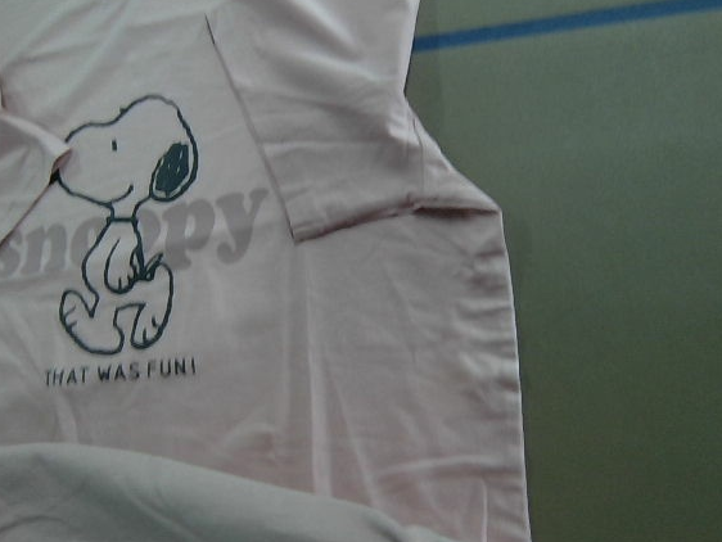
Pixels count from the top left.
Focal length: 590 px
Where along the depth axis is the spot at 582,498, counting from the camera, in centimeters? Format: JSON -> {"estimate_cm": 29.1}
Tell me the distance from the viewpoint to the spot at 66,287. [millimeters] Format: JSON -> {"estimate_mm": 393}
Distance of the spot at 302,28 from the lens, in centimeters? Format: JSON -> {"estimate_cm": 38.0}
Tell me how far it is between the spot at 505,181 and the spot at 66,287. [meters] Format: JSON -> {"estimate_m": 0.289}
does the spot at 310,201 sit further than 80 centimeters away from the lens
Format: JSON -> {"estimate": false}
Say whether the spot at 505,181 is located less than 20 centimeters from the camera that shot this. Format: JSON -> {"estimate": false}
